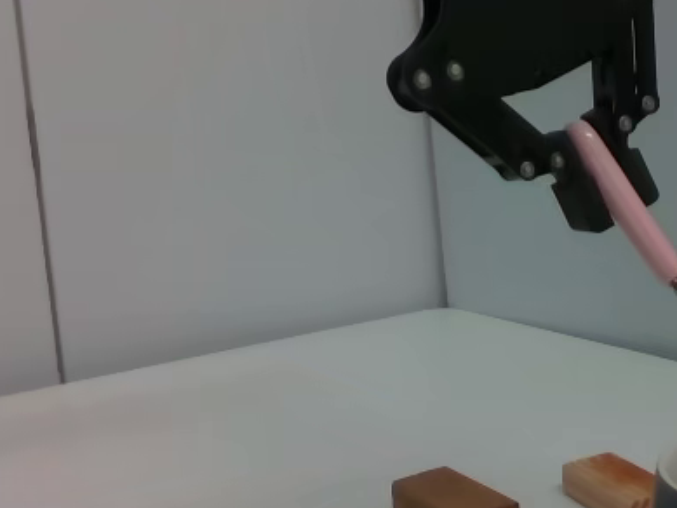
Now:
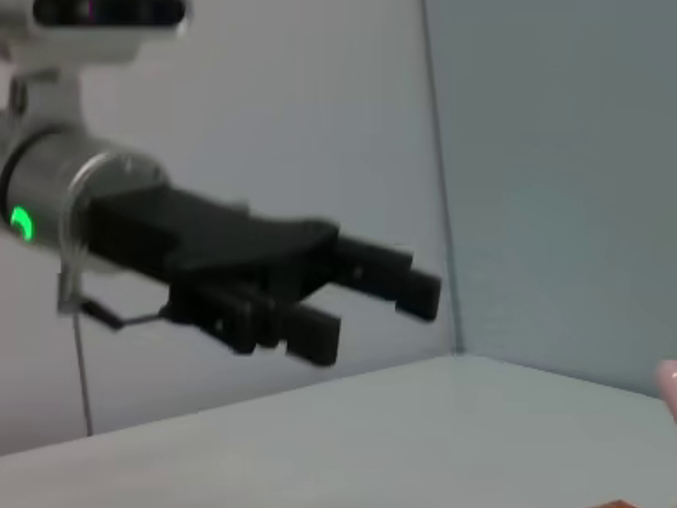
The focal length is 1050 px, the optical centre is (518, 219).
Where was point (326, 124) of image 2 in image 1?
[310, 69]
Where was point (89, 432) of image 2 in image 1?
[63, 378]
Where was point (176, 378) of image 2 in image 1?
[153, 326]
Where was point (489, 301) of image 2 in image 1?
[476, 255]
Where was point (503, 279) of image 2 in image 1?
[491, 232]
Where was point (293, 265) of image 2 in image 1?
moved
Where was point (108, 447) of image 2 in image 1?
[81, 395]
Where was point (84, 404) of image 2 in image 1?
[57, 351]
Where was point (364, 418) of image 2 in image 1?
[346, 369]
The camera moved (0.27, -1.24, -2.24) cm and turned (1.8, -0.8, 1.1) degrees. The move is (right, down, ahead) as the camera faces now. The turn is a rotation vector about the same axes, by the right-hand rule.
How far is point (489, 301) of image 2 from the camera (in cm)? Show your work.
Same point in image 1: (476, 255)
Lens distortion: small
With the camera's turn undone = (476, 255) rotated by (-1.8, 0.8, -1.1) degrees = (492, 289)
Disparity in y = 289 - 301 = -12 px
Pixels from centre = 289 - 219 = 70 px
Depth = (focal length * move down - pixels from centre * move ahead) / disparity = (1050 * (-1.24) - 70 * (-2.24)) / (-12) = (-1302 - (-156.8)) / (-12) = -1145.2 / (-12) = 95.4 cm
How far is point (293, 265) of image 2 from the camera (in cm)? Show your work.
Same point in image 1: it moved, so can't triangulate
Depth: about 46.7 cm
